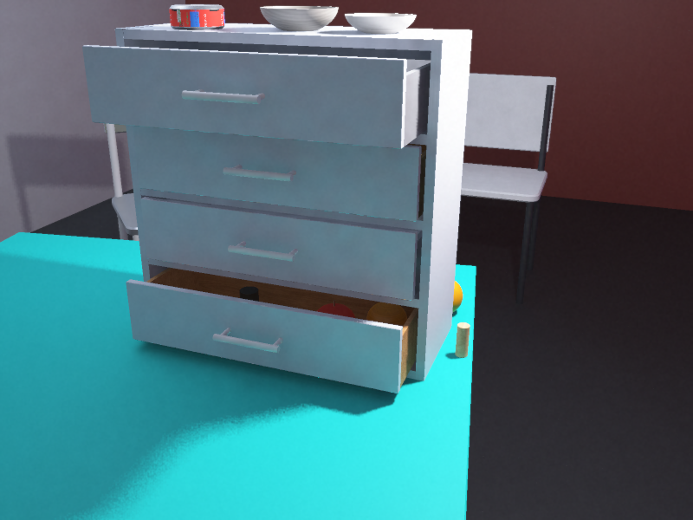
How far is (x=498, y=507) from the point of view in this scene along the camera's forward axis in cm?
172.6

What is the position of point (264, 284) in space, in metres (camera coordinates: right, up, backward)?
(-0.157, -0.047, -1.328)

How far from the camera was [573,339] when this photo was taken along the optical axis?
8.329 feet

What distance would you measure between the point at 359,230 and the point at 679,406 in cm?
156.0

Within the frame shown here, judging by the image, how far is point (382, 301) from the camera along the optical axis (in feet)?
3.606

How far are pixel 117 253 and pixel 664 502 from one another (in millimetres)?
1486

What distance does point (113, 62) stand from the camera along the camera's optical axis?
39.15 inches

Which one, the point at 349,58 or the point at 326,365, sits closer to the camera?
the point at 349,58

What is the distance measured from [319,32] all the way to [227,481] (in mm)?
655

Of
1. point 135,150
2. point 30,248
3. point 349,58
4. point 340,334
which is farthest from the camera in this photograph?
point 30,248

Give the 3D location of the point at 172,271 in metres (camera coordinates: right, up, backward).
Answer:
(-0.322, -0.022, -1.286)

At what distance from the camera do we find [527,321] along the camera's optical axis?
8.769ft

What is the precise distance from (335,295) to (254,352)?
0.216m

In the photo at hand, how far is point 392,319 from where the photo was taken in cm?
117.4

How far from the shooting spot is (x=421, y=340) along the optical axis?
109.8 cm

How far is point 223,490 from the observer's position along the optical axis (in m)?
0.880

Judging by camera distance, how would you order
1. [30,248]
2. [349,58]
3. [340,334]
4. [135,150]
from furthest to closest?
[30,248]
[135,150]
[340,334]
[349,58]

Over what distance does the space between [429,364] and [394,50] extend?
52.5 cm

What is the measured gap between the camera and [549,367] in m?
2.350

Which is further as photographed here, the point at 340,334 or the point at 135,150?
the point at 135,150

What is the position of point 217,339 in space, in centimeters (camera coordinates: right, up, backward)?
(-20.4, -12.6, -110.1)

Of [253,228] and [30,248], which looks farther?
[30,248]

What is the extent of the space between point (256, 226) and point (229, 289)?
0.281 metres
